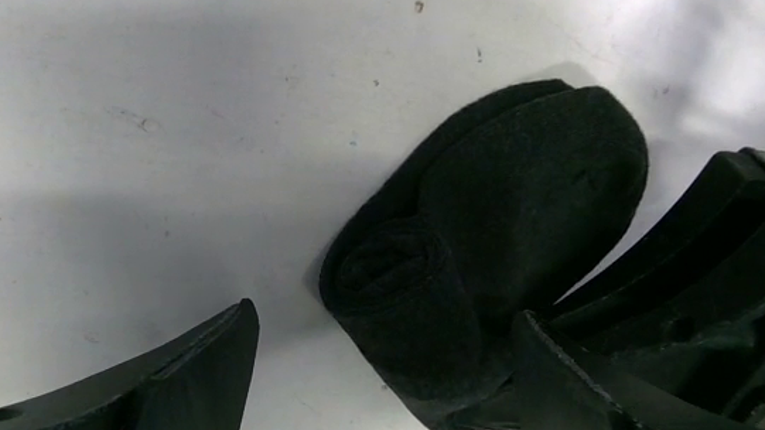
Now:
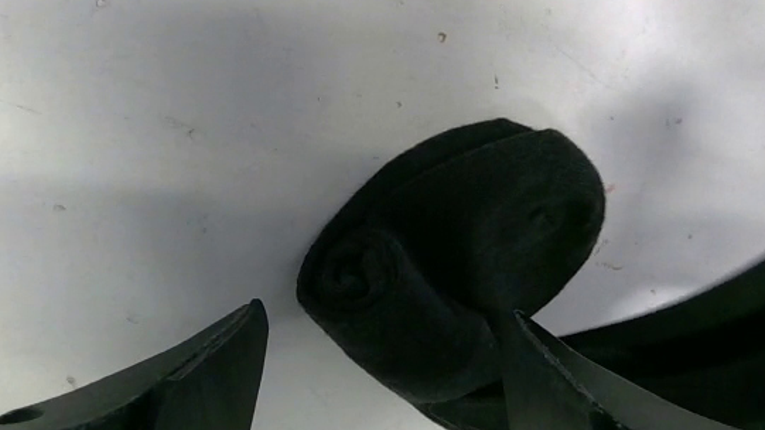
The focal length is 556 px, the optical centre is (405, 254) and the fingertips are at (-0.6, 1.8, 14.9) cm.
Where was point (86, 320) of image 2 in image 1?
[37, 341]
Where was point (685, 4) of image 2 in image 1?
out of view
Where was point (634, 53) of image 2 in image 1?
[620, 18]
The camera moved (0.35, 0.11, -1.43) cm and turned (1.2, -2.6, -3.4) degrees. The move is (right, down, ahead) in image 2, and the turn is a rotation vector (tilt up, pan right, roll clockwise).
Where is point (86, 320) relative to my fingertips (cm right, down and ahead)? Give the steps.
In image 1: (37, 341)
Lens distortion: small
Corrected for the turn = (37, 341) rotated by (-1.2, 2.6, 3.4) degrees = (67, 330)
Disparity in x = 67 − 86 = -19 px
Pixels from centre = 67 − 405 = -338 px
Depth = (focal length × move right − pixels from centre × move ahead) / disparity = (556 × 0.35 − (-338) × (-1.43)) / (-19) = (194.6 − 483.34) / (-19) = -288.74 / (-19) = 15.2 cm
Right of the camera = (x − centre x) × depth / focal length = (86 − 405) × 15.2 / 556 = -8.7 cm
Down from the camera = (y − centre y) × depth / focal length = (320 − 254) × 15.2 / 556 = 1.8 cm
From the fingertips = (right, down, depth) − fingertips = (-8.7, 1.8, 15.2) − (-0.6, 1.8, 14.9) = (-8.1, 0.0, 0.3) cm
Between the fingers? no
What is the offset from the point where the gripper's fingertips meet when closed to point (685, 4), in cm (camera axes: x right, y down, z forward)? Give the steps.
In image 1: out of view, so can't triangulate
Estimated depth ≈ 20.4 cm
Right of the camera ≈ 10.4 cm
Down from the camera ≈ -9.3 cm
From the fingertips = (right, down, depth) − fingertips = (10.4, -9.3, 20.4) − (-0.6, 1.8, 14.9) = (11.0, -11.1, 5.5) cm
Between the fingers? no
